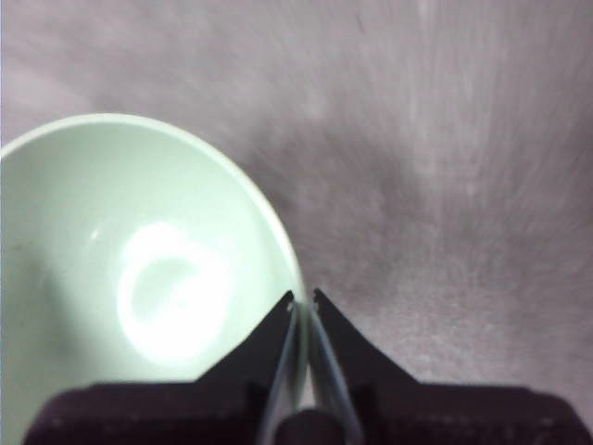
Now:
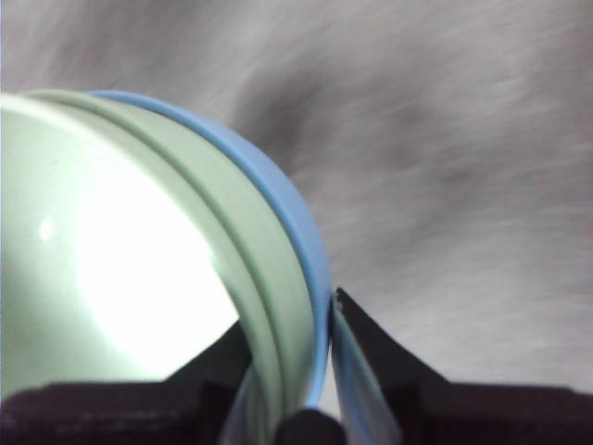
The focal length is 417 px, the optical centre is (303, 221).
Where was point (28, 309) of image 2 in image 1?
out of view
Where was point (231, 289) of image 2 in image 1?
moved
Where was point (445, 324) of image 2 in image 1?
out of view
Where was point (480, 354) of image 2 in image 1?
out of view
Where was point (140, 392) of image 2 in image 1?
on the gripper
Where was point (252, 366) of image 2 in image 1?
on the gripper
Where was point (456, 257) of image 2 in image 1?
out of view
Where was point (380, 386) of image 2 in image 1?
on the gripper
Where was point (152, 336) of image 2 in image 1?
out of view
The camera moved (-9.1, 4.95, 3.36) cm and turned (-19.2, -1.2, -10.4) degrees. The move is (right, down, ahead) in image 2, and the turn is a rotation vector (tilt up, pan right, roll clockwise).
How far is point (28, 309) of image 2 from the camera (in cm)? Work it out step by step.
Same point in image 1: out of view, so can't triangulate
Estimated depth ~ 15.4 cm
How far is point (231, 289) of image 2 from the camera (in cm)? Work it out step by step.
Same point in image 1: it moved, so can't triangulate
Estimated depth ~ 8.5 cm
